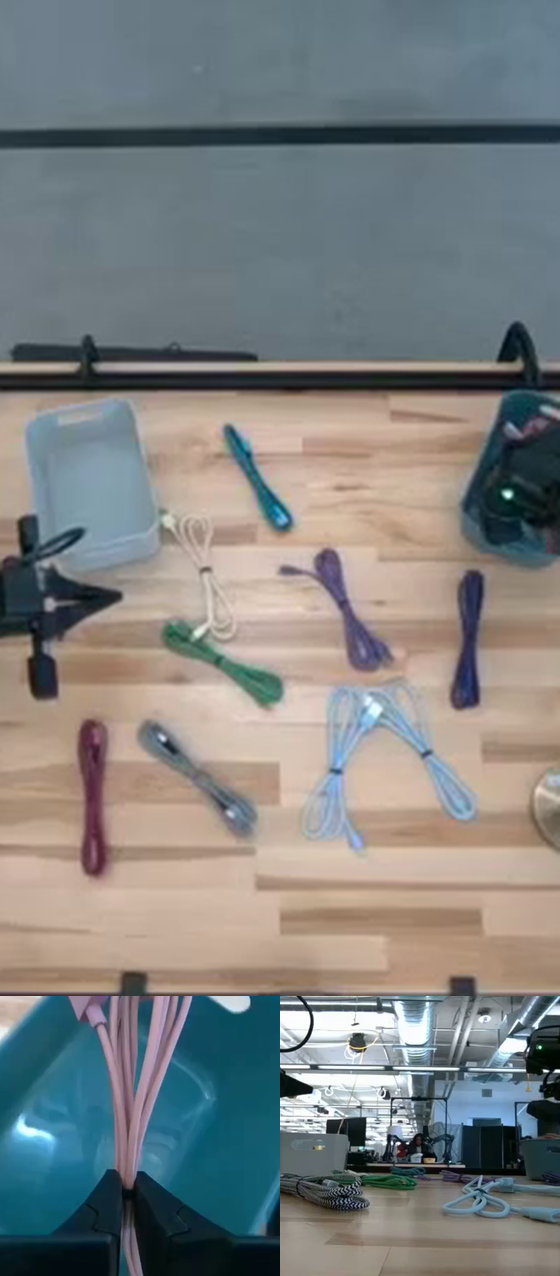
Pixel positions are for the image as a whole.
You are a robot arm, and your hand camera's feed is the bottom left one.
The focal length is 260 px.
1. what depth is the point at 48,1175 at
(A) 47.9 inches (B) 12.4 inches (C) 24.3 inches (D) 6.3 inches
(D)
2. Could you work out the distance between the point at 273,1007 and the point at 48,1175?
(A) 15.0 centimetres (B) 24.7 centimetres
(A)
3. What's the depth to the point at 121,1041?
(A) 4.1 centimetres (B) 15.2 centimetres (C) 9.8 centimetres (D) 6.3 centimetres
(C)
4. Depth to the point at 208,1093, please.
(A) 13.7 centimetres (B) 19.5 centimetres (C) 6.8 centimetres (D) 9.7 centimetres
(B)
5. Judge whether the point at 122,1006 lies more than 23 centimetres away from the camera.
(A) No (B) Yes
(A)
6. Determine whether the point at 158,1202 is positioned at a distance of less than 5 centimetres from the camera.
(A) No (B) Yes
(A)
